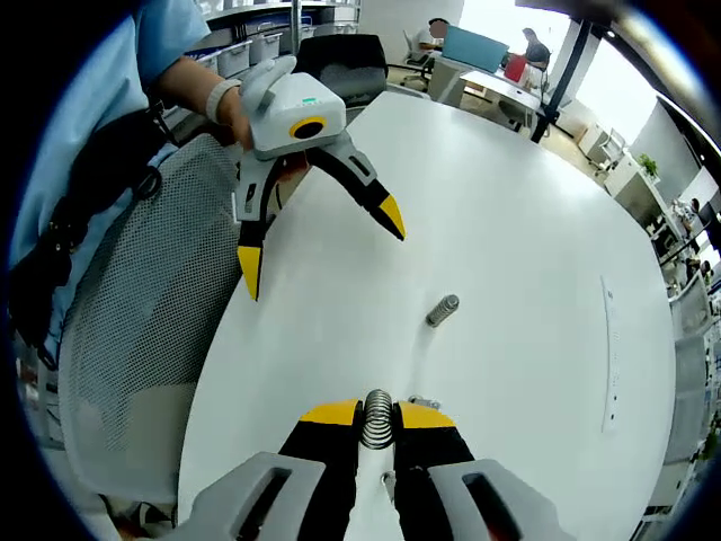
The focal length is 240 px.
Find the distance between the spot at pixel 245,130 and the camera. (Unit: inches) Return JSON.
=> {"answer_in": 6.3}
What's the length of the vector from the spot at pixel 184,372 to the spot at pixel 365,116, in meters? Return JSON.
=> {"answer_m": 0.584}
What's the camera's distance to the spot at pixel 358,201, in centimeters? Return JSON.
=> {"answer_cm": 23.2}
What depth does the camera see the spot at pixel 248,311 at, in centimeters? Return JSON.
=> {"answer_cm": 24.1}
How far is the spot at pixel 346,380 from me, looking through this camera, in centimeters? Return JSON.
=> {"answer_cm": 22.1}
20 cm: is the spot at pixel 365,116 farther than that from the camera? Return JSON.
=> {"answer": true}
